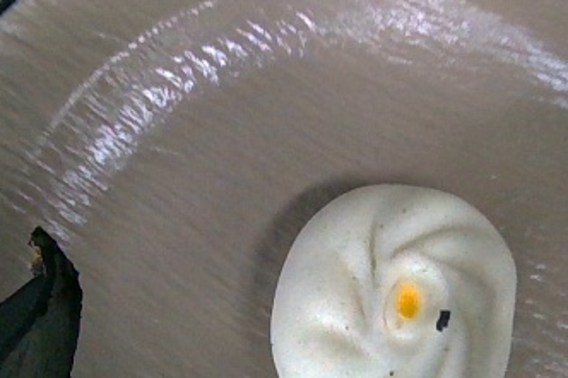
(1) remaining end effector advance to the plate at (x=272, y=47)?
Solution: It's 9.9 cm.
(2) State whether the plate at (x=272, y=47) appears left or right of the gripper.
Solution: Pretty sure it's left.
